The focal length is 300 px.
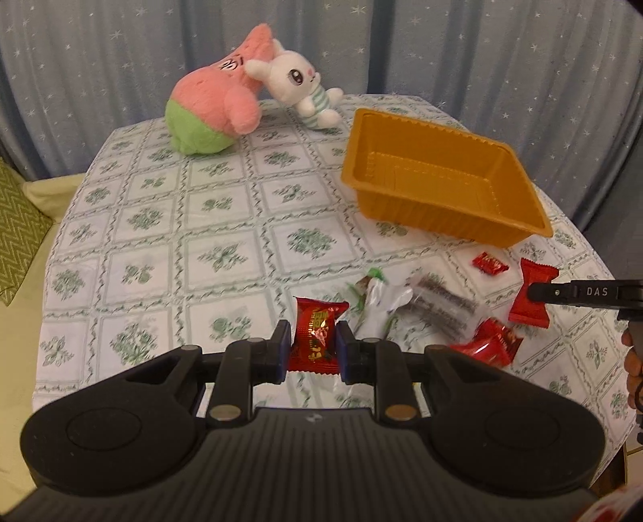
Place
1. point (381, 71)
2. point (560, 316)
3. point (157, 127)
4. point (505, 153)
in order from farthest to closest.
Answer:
point (381, 71), point (157, 127), point (505, 153), point (560, 316)

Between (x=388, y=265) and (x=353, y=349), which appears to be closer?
(x=353, y=349)

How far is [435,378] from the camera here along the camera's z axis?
79mm

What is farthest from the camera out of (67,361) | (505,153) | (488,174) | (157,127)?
(157,127)

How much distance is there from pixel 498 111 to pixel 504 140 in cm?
10.8

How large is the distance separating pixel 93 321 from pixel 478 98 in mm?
1052

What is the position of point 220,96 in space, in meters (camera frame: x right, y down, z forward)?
(-0.136, -0.230, 0.379)

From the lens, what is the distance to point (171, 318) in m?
0.266

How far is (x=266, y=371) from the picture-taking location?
0.094m

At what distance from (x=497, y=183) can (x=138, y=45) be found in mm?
909

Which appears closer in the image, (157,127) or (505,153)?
(505,153)

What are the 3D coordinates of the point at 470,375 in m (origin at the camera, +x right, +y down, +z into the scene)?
(0.047, 0.037, 0.077)

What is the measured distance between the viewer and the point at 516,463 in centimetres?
3.7

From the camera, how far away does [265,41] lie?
1.325 feet

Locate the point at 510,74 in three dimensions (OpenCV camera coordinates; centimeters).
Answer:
(60.1, -55.3, 64.4)

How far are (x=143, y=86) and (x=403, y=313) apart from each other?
87.0cm

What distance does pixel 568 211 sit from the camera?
3.200 feet

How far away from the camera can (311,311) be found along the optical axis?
0.154 meters

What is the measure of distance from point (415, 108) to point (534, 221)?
449mm

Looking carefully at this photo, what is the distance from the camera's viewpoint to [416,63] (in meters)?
0.671

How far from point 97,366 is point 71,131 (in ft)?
3.221

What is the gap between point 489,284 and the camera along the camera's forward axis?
1.010 ft

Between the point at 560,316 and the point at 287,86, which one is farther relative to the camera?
the point at 287,86
